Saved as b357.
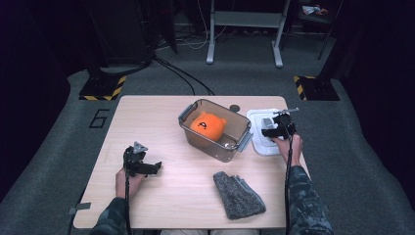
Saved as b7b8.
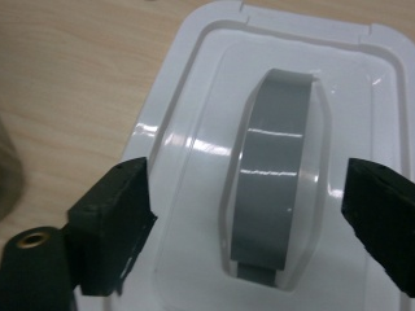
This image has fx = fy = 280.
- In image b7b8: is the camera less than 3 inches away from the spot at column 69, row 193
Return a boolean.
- False
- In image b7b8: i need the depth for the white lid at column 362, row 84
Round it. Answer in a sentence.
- The range from the camera to the white lid at column 362, row 84 is 7 inches.
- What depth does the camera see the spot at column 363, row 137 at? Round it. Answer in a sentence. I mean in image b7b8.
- The spot at column 363, row 137 is at a depth of 7 inches.
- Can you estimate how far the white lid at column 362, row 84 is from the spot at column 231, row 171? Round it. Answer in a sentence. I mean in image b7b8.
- The spot at column 231, row 171 and the white lid at column 362, row 84 are 4 inches apart.
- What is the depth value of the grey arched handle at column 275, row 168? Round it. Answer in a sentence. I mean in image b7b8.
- The distance from the camera to the grey arched handle at column 275, row 168 comes out to 5 inches.
